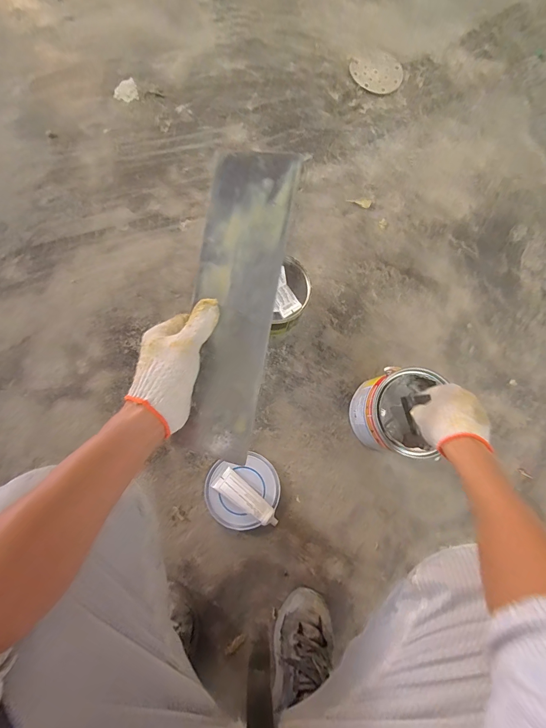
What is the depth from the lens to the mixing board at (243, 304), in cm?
36.7
